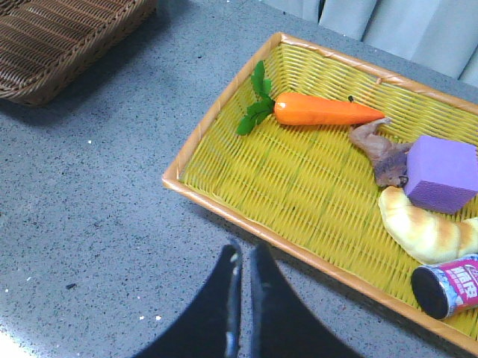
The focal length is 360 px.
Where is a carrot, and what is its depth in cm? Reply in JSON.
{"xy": [294, 108], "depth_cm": 45.3}
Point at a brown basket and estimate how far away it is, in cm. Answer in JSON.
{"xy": [52, 39], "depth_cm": 53.4}
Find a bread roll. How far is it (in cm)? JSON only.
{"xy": [432, 239], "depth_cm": 36.5}
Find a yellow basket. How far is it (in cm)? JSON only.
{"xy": [296, 186], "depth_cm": 43.4}
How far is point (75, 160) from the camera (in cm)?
43.7
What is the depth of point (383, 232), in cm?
40.7
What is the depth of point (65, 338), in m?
0.331
